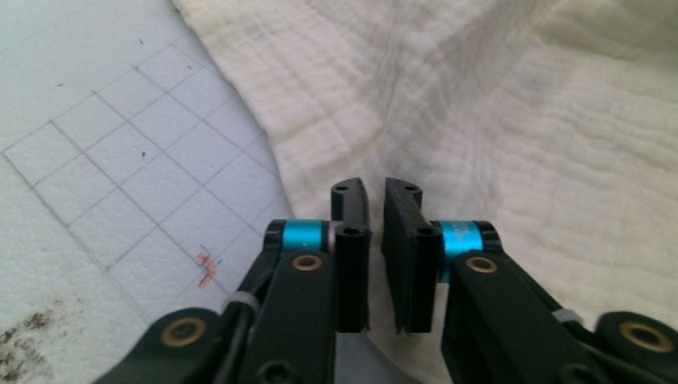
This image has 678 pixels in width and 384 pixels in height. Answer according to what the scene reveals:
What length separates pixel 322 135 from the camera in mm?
136

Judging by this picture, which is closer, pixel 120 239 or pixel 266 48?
pixel 120 239

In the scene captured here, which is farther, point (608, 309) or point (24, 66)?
point (24, 66)

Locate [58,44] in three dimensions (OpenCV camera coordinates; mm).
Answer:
(-133, -70, 163)

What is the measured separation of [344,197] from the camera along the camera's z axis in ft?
0.291

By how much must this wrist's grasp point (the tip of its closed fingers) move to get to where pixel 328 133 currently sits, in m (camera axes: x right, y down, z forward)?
(-0.014, -0.030, 0.023)

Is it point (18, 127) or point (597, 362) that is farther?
point (18, 127)

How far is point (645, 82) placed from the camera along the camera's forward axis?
0.137 meters

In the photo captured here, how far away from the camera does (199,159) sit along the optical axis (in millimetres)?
131

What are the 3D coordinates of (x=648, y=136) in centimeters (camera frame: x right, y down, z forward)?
(10.6, -1.9, 11.9)

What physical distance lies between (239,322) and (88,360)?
0.231 feet

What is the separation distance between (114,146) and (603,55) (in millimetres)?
206

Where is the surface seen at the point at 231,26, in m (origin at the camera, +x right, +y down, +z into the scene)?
(-0.053, -0.081, 0.168)

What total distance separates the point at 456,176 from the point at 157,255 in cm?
9.9

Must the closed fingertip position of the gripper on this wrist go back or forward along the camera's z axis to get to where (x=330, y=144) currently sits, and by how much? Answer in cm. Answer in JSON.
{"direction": "forward", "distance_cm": 2.0}

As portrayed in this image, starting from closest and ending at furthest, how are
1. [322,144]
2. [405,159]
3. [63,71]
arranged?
[405,159] < [322,144] < [63,71]

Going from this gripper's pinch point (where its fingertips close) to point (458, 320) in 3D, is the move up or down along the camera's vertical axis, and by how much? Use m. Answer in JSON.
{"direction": "down", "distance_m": 0.017}

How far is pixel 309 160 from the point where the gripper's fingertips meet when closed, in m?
0.033

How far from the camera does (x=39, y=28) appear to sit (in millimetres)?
169

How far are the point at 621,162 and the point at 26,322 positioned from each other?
0.192 metres

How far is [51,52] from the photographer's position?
0.161 m

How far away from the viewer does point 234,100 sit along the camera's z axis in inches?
5.72

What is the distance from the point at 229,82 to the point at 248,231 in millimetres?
71

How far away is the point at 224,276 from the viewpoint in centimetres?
11.0

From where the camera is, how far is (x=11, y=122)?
140 mm

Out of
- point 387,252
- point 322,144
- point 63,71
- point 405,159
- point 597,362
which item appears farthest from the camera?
point 63,71

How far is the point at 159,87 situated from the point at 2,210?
0.234 ft
